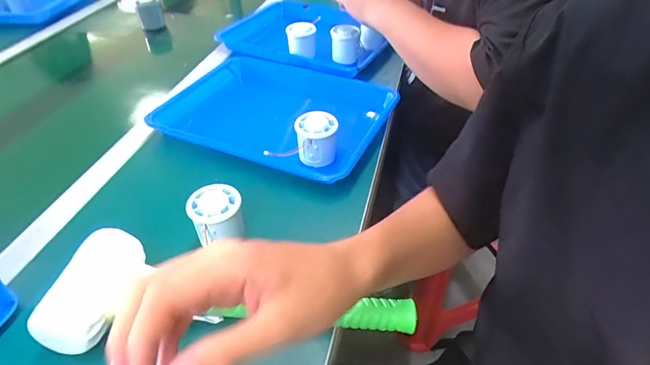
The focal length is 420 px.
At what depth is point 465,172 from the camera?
13.38 inches

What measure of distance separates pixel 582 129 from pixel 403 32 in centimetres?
37.0

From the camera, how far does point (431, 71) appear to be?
57.0cm

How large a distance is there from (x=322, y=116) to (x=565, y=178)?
34.5 cm

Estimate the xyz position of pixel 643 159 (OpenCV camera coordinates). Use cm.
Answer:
(17.2, -1.3, 22.4)

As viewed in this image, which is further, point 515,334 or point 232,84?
point 232,84

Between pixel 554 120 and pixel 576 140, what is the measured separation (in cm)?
1.7

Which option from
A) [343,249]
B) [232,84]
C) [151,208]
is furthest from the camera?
[232,84]

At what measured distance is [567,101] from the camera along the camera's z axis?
0.251 m

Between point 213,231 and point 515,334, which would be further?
point 213,231

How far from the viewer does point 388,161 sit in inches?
28.99

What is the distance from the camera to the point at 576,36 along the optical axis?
240mm

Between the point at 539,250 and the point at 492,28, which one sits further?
the point at 492,28

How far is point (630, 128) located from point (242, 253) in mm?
223

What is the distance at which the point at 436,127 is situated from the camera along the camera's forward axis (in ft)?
2.462

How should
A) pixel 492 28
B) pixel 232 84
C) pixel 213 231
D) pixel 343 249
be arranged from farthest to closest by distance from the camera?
pixel 232 84 > pixel 492 28 > pixel 213 231 > pixel 343 249

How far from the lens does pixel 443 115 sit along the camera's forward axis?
75.2 centimetres

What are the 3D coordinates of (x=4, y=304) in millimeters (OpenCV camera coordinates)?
(-309, 118, 402)

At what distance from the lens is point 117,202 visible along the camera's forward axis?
0.550 m

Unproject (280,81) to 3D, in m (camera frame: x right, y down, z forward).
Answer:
(-0.084, -0.191, 0.788)

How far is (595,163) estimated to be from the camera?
249mm

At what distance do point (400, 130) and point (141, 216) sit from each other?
446 millimetres

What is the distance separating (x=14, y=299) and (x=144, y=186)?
20.1cm
